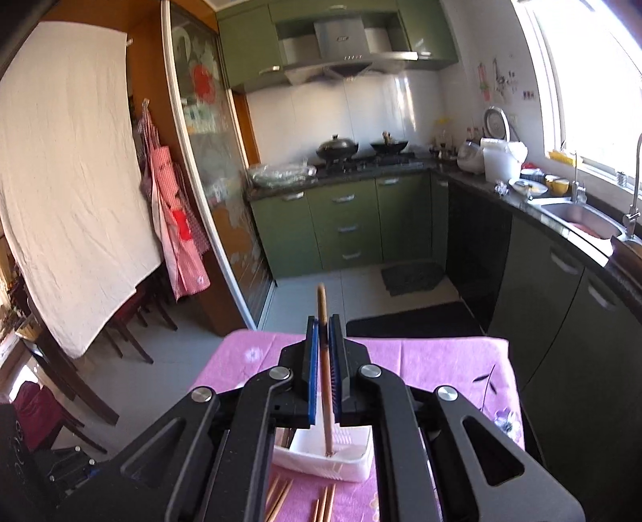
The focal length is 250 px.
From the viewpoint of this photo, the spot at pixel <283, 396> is 0.07 meters away.
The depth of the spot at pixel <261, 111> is 1.78 meters.
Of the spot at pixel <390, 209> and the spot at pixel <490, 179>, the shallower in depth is the spot at pixel <490, 179>.
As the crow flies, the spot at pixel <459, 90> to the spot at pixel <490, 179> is 1.10 meters.
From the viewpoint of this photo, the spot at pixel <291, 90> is 1.70 meters away.
